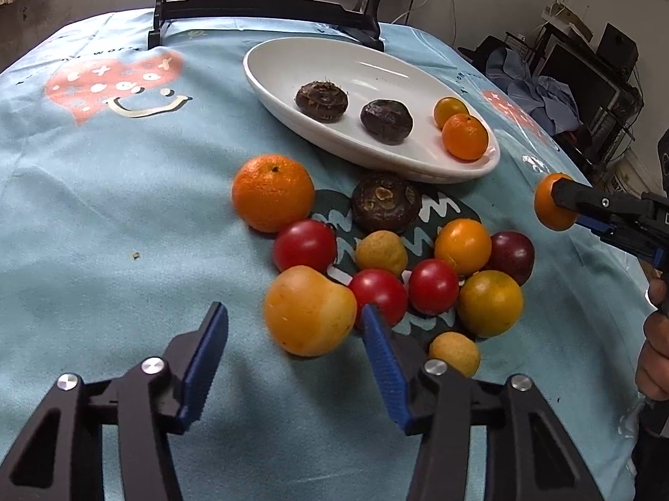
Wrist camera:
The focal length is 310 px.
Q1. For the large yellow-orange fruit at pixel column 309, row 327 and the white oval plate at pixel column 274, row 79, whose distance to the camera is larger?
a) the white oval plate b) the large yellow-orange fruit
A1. a

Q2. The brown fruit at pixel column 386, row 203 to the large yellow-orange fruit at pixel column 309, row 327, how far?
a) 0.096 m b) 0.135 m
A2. a

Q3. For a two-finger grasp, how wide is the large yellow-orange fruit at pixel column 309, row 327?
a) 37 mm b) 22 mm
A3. a

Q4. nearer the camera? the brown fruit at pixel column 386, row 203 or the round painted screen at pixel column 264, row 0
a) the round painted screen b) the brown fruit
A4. b

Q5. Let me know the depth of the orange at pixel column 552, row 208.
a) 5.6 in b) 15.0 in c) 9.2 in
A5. a

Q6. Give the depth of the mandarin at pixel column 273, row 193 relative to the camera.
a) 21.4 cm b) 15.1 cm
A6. b

